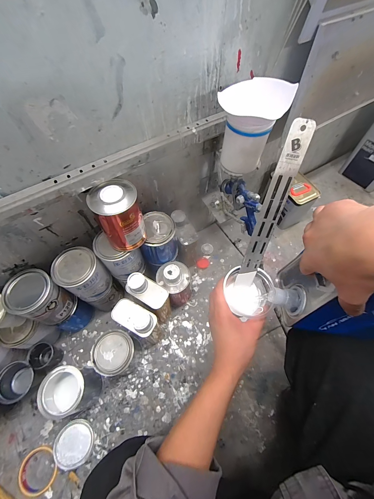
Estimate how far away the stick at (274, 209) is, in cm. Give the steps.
Endpoints: (307, 118), (240, 283)
Actual span ~ 27.2 cm
Span in the image = sqrt((307 - 240)**2 + (283 - 118)**2) = 178 px
Focal length ~ 220 px
Distance = focal length * actual span / span in the image = 220 * 27.2 / 178 = 33.6 cm
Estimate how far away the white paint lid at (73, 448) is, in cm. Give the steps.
Endpoints: (73, 420), (73, 470)
Actual span ~ 13.0 cm
Span in the image = 470 - 420 = 50 px
Distance = focal length * actual span / span in the image = 220 * 13.0 / 50 = 57.2 cm
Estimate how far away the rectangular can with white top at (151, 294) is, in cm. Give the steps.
Endpoints: (128, 277), (171, 313)
Actual span ~ 16.7 cm
Span in the image = sqrt((171 - 128)**2 + (313 - 277)**2) = 56 px
Distance = focal length * actual span / span in the image = 220 * 16.7 / 56 = 65.6 cm
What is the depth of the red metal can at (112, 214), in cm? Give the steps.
Endpoints: (104, 182), (137, 248)
Actual span ~ 17.0 cm
Span in the image = sqrt((137 - 104)**2 + (248 - 182)**2) = 74 px
Distance = focal length * actual span / span in the image = 220 * 17.0 / 74 = 50.5 cm
